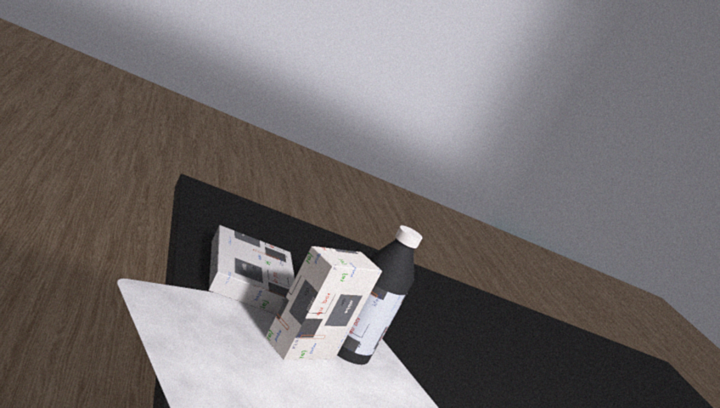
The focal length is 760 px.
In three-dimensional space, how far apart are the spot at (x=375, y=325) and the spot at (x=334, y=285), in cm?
10
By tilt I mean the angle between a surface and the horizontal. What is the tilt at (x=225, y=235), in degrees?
0
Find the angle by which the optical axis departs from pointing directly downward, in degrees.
75
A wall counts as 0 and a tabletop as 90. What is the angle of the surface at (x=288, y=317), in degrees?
0
